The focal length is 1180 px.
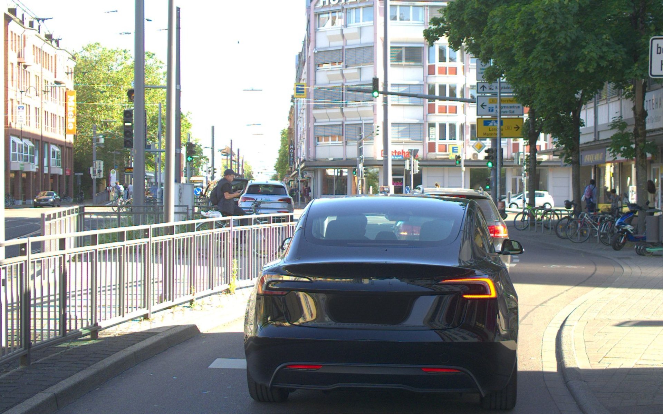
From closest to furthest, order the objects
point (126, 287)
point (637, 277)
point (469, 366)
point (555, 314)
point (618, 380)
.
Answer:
point (469, 366), point (618, 380), point (126, 287), point (555, 314), point (637, 277)

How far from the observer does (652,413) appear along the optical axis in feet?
25.8

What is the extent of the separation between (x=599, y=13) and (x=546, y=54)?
239 inches

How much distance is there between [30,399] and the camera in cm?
772

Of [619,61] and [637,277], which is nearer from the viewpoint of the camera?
[637,277]

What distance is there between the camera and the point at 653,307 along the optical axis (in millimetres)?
14849

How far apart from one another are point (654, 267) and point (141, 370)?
15116 mm

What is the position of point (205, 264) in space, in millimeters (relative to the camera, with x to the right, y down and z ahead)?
(-1381, 679, 13187)

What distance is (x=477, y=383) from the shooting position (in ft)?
23.5

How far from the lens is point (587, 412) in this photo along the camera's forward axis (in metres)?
8.21

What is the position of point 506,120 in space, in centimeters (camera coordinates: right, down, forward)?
(734, -338, 4893)

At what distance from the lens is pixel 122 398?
842cm

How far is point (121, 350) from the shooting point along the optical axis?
10.1m

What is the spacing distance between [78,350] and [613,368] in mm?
4481

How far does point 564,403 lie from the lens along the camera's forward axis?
28.0ft

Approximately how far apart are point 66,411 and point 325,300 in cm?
192

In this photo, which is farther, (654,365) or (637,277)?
(637,277)

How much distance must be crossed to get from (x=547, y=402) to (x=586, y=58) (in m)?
21.0

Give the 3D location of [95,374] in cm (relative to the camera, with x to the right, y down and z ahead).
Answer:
(-175, 127, 883)

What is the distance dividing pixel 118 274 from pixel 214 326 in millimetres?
1610

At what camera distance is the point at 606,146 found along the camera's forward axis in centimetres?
4493

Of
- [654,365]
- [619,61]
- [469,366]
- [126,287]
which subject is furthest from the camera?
[619,61]

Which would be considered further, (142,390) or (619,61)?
(619,61)
